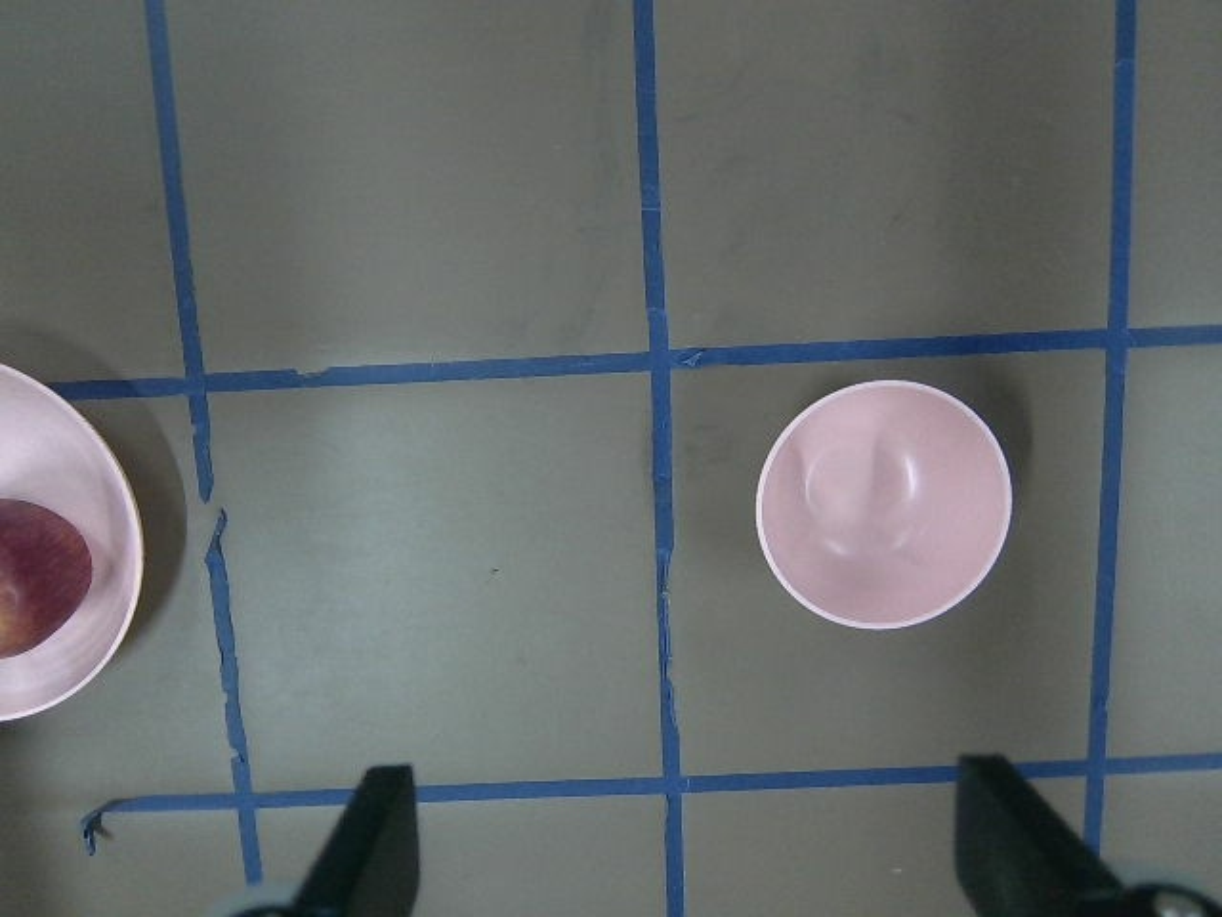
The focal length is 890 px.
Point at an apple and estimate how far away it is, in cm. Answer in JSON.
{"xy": [44, 553], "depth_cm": 43.1}
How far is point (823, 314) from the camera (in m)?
0.45
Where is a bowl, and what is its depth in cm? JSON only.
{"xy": [884, 482], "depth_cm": 46.2}
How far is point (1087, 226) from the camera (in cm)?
44.3
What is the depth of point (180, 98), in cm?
44.0
